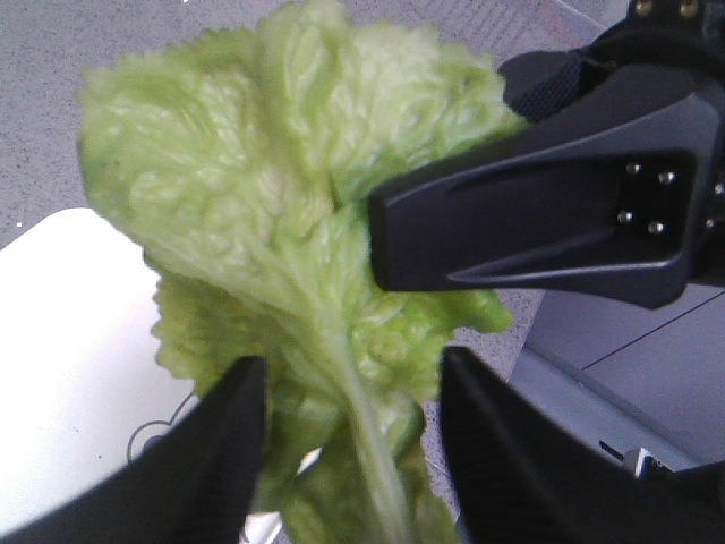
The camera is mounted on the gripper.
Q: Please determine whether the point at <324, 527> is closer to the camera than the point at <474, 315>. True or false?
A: True.
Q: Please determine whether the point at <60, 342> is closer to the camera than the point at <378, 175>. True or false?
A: False.
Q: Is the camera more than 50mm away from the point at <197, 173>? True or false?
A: True.
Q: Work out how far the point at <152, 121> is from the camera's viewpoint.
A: 113mm.
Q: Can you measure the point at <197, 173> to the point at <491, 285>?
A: 65mm.
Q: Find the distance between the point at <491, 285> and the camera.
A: 121mm.
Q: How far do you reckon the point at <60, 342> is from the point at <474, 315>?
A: 339mm.
